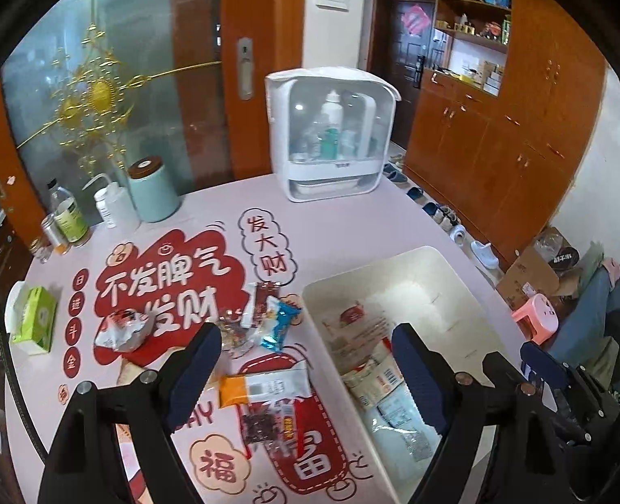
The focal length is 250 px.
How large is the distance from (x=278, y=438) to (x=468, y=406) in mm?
279

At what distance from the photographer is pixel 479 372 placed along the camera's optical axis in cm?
30.3

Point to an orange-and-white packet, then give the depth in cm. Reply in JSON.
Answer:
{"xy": [265, 387], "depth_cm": 28.9}

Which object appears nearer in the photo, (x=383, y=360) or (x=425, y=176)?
(x=383, y=360)

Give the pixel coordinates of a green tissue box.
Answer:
(35,322)

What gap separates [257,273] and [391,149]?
2700mm

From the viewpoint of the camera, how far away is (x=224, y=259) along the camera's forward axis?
45.6 cm

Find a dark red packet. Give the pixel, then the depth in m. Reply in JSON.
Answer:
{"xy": [265, 426], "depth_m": 0.253}

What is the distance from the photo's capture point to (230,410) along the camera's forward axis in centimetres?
27.8

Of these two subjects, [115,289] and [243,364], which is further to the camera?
[115,289]

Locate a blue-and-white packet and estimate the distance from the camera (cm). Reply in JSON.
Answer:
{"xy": [283, 322], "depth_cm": 35.5}

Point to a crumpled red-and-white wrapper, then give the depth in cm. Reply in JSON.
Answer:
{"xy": [120, 330], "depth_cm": 27.6}

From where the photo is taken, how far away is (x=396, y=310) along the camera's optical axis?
0.40 metres

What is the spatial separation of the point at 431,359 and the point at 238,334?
0.30m

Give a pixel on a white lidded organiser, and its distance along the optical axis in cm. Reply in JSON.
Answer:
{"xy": [330, 139], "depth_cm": 50.8}

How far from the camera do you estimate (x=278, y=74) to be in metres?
0.40

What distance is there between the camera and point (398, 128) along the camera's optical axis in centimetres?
265.2

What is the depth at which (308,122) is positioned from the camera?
46.3 centimetres

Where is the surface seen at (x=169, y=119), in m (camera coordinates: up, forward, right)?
(0.333, 0.489, -0.345)

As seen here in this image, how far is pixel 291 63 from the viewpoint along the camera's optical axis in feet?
1.55

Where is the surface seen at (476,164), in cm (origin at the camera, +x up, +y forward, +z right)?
(64.7, 146.1, 121.9)

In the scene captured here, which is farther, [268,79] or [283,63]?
[283,63]

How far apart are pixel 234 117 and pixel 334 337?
54.7 centimetres
